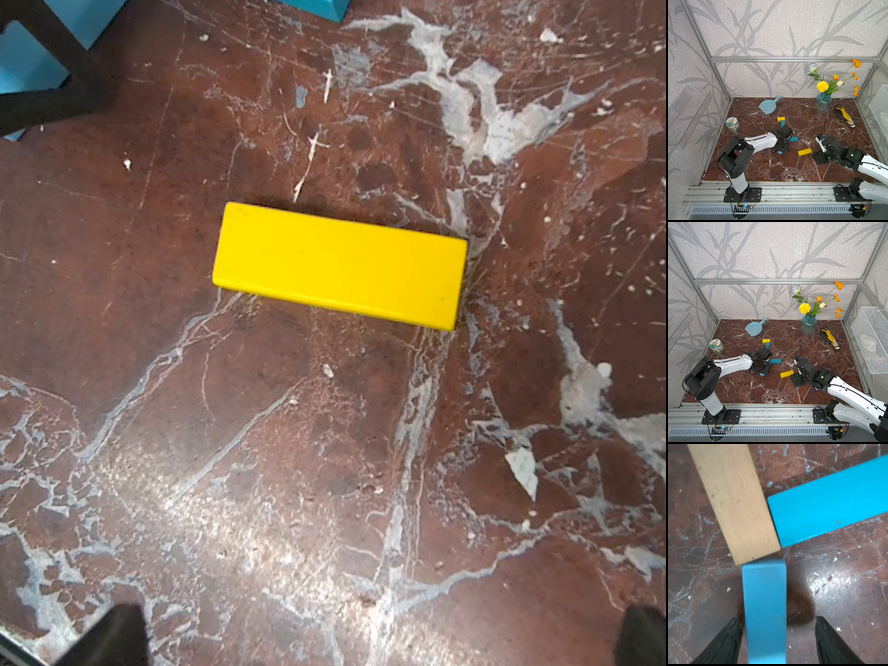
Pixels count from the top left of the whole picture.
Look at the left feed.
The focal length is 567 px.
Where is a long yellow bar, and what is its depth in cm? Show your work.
Position in the image: (340, 265)
Edge pixels: (218, 243), (462, 287)
Apparent size = √((462 - 218)² + (287 - 243)²) = 248 px
Actual size ≈ 9.1 cm
Depth = focal length × actual size / apparent size = 567 × 9.1 / 248 = 20.8 cm
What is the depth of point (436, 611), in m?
0.20
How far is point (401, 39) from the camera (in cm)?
22.4
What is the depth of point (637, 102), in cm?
20.7
